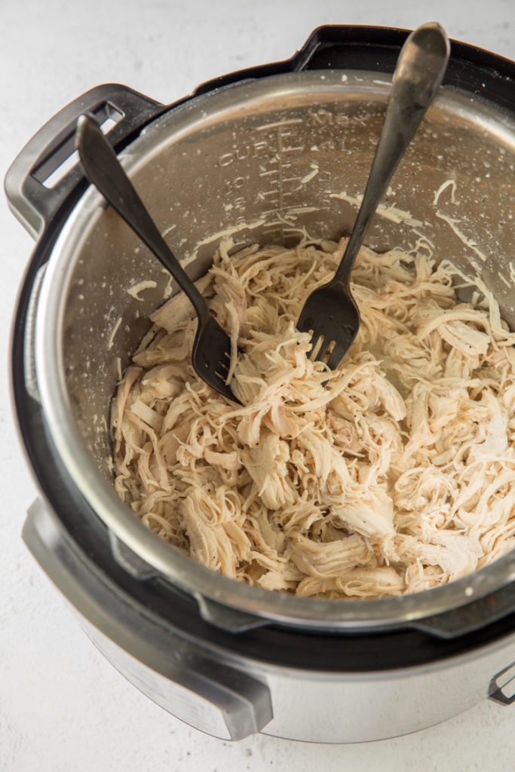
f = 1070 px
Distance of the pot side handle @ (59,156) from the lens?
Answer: 483 mm
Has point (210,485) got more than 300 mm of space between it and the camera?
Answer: yes
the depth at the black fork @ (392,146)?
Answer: 477 mm
